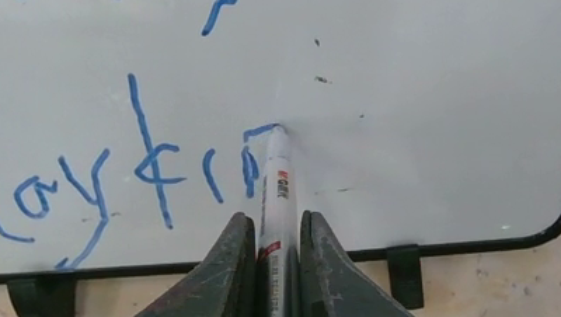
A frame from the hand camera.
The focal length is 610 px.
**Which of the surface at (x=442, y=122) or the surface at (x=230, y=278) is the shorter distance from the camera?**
Closer: the surface at (x=230, y=278)

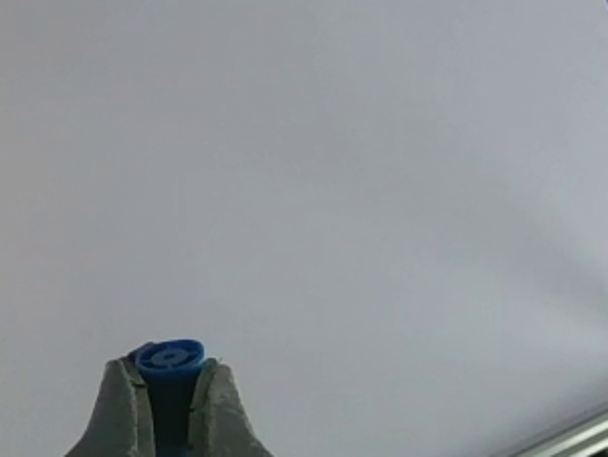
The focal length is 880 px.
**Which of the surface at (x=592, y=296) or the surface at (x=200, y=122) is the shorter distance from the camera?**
Closer: the surface at (x=200, y=122)

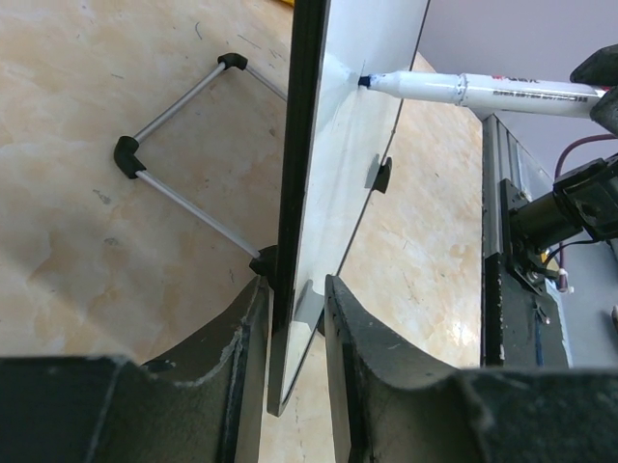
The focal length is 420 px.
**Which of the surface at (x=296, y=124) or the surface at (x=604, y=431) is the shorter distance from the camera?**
Closer: the surface at (x=604, y=431)

